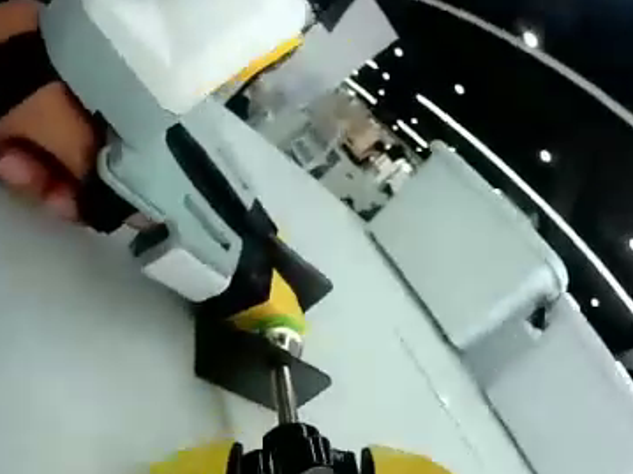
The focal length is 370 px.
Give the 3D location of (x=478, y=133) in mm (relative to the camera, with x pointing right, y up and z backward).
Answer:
(2344, 1538, -4905)

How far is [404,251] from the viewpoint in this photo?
80.7cm

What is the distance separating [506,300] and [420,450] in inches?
19.07

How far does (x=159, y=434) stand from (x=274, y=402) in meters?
0.062

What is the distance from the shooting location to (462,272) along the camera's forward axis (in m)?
0.706

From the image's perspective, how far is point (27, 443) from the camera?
0.209ft

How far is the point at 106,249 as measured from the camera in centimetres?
14.6

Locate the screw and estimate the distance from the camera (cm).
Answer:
(282,397), 12.2 cm

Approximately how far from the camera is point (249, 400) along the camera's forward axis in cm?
15.1

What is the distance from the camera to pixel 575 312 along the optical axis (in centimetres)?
53.9

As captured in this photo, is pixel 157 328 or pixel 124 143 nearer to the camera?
pixel 124 143

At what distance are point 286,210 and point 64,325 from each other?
34.9 cm

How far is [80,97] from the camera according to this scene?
3.50 inches

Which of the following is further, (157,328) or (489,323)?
(489,323)

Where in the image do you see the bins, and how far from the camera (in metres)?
(485,275), 0.672 metres

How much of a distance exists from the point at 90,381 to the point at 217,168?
101 mm

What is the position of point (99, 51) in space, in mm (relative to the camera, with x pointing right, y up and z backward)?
(-57, 51, -79)

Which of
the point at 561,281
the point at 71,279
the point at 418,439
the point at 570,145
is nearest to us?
the point at 71,279

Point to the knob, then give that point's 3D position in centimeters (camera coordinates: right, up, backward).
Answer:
(297, 462), at (-0.5, -6.4, -9.2)

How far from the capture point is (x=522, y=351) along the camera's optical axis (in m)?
0.596
